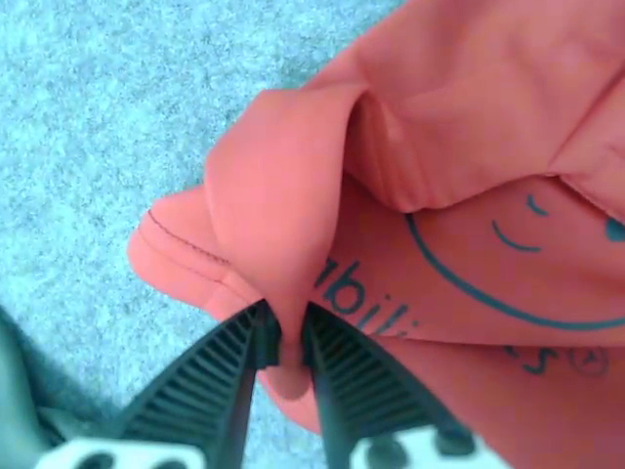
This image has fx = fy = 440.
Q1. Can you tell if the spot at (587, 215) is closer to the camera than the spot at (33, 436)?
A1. Yes.

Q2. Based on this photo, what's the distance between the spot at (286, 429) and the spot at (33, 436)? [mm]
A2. 97 mm.

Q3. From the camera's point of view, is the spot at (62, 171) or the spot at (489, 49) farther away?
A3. The spot at (62, 171).

